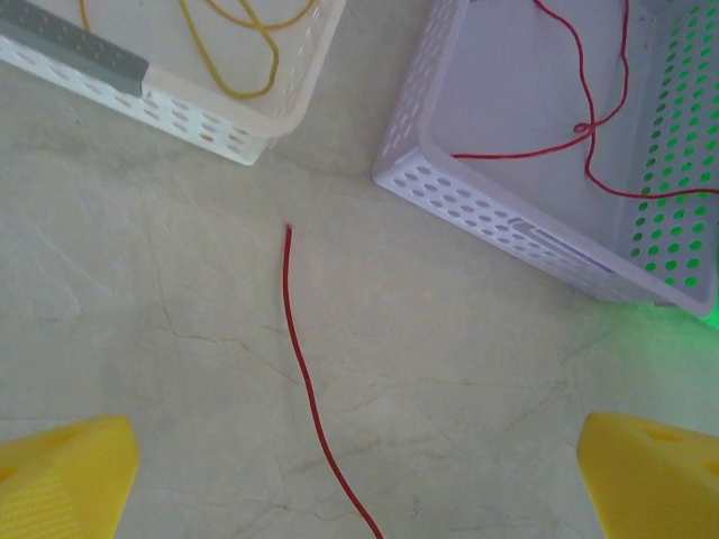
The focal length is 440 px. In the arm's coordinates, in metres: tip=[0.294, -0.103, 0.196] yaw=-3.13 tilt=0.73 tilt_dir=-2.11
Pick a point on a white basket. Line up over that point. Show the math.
White basket: at (492, 87)
Spot straight below the gripper: (223, 374)
Error right in the image ≈ 0.199 m
Error up in the image ≈ 0.217 m
Image right, in the arm's axes = (cos(yaw), sin(yaw)) = (cos(-3.13), sin(-3.13)) = (-1.000, -0.012)
Image up, in the arm's axes = (-sin(yaw), cos(yaw)) = (0.012, -1.000)
Move = error right · image right + error up · image up = 0.199 · (-1.000, -0.012) + 0.217 · (0.012, -1.000) = (-0.196, -0.219) m
New position = tip + move = (0.294, -0.103) + (-0.196, -0.219) = (0.098, -0.322) m
Length of the move = √((-0.196)² + (-0.219)²) = 0.294 m
Lined up already (within 0.02 m)? 0.294 ≥ 0.02, so no
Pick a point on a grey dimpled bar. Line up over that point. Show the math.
Grey dimpled bar: at (28, 25)
Spot straight below the gripper: (223, 374)
Error right in the image ≈ -0.087 m
Error up in the image ≈ 0.135 m
Image right, in the arm's axes = (cos(yaw), sin(yaw)) = (cos(-3.13), sin(-3.13)) = (-1.000, -0.012)
Image up, in the arm's axes = (-sin(yaw), cos(yaw)) = (0.012, -1.000)
Move = error right · image right + error up · image up = -0.087 · (-1.000, -0.012) + 0.135 · (0.012, -1.000) = (0.089, -0.134) m
New position = tip + move = (0.294, -0.103) + (0.089, -0.134) = (0.383, -0.237) m
Length of the move = √(0.089² + (-0.134)²) = 0.161 m
Lined up already (within 0.02 m)? 0.161 ≥ 0.02, so no
